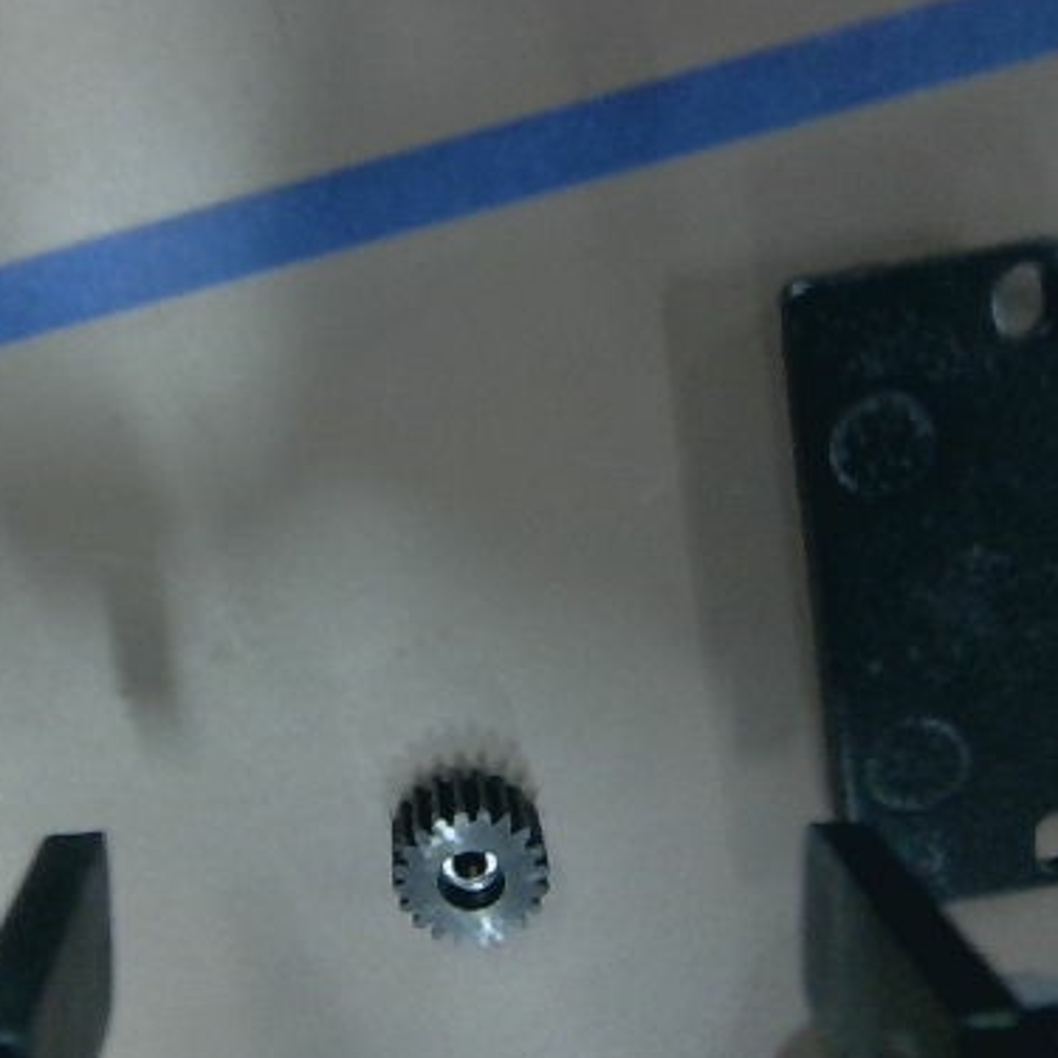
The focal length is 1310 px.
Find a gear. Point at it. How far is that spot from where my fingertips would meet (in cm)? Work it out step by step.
Where the fingertips would meet: pixel (450, 872), depth ≈ 16.0 cm
Gear: pixel (469, 856), depth ≈ 18.1 cm
Ahead = object depth - fingertip depth = 18.1 - 16.0 = 2.1 cm
Right of the fingertips ≈ 0.4 cm
Down from the fingertips ≈ 0.5 cm
Distance = √(ahead² + right² + down²) = √(2.1² + 0.4² + 0.5²) = 2.2 cm
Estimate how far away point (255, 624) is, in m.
0.182
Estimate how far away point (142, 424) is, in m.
0.175
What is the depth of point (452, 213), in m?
0.168
